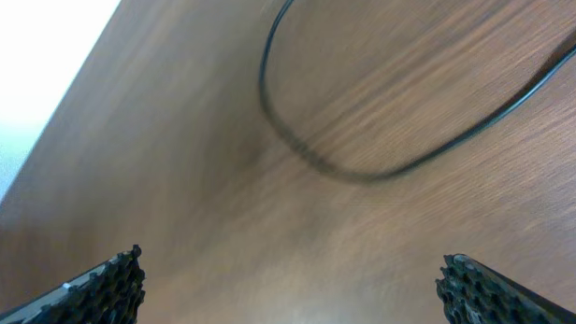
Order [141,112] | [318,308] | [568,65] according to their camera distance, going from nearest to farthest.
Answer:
[568,65], [318,308], [141,112]

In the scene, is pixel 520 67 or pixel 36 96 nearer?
pixel 520 67

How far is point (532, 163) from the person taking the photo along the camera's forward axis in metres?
0.19

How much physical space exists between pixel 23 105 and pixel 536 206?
76.6cm

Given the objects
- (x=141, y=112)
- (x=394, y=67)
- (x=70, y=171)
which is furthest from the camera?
(x=70, y=171)

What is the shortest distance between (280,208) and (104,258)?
1.125 ft

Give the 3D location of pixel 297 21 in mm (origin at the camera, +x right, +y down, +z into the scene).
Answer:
(10, -136, 291)

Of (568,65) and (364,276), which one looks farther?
(364,276)

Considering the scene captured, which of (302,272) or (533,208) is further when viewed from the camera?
(302,272)

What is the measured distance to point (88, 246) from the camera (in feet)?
1.62

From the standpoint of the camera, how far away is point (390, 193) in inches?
9.23

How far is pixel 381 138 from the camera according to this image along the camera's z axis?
24.0cm

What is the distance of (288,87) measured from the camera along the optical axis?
11.49 inches

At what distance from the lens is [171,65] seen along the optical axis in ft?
1.30

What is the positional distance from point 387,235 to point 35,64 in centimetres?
62.0

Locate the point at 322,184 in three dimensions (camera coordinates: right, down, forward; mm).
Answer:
(30, 20, 267)

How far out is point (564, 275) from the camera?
0.584 ft

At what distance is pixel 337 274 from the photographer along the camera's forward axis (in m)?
0.26

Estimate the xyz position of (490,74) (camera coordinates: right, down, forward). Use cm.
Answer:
(13.6, -5.9, 20.2)

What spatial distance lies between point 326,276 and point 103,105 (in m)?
0.45

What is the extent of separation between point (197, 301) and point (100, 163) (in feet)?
0.96

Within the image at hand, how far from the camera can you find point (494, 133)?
7.86 inches

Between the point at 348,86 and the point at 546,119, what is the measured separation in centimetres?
13.6
